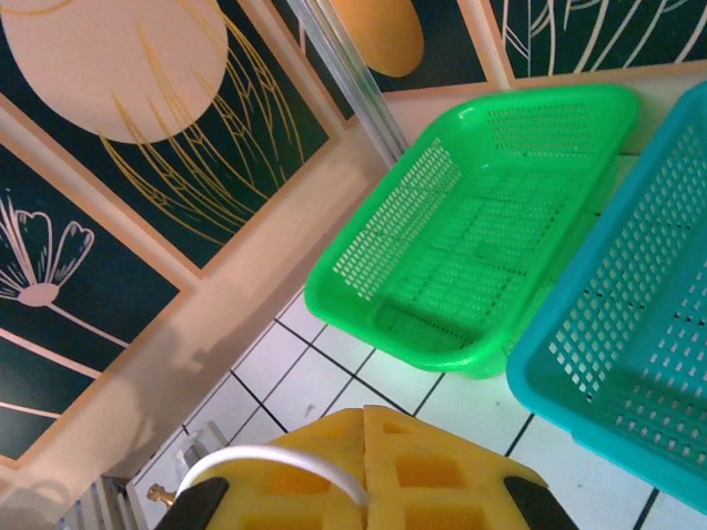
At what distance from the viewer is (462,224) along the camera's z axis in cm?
58.7

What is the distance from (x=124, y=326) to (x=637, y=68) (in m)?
0.705

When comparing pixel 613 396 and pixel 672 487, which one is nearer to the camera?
pixel 672 487

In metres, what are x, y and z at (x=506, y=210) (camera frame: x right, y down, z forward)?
(0.196, -0.070, 0.560)

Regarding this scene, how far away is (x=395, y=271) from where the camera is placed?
58.4cm

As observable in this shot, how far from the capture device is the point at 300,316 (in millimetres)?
650

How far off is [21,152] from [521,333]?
582 mm

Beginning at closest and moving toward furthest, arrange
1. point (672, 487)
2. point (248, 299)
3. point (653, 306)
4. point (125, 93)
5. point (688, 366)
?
1. point (672, 487)
2. point (688, 366)
3. point (653, 306)
4. point (125, 93)
5. point (248, 299)

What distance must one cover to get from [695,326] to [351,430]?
397mm

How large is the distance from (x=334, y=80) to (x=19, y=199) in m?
0.482

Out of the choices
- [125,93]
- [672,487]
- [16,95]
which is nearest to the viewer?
[672,487]

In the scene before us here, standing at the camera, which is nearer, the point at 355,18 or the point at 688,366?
the point at 688,366

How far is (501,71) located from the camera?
1.823 feet

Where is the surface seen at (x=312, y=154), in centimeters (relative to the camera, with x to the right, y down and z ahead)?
(-6.9, -18.6, 74.0)

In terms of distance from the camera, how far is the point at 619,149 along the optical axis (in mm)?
406

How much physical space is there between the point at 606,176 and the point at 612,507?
0.984 feet

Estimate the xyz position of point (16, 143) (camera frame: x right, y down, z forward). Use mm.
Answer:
(-395, -142, 508)

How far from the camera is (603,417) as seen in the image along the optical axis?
1.134 feet

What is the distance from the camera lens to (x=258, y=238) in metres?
0.718

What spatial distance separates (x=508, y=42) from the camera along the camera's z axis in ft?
1.692

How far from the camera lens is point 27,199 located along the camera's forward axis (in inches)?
20.72

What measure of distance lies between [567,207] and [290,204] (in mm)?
461

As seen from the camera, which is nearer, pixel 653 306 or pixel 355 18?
pixel 653 306
